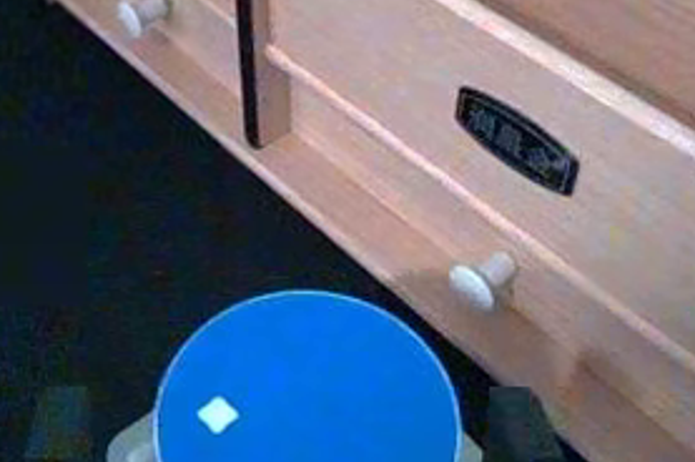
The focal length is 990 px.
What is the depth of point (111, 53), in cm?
32.9
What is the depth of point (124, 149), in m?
0.298
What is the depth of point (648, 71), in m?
0.237
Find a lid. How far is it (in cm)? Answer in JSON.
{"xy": [307, 420], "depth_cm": 17.1}
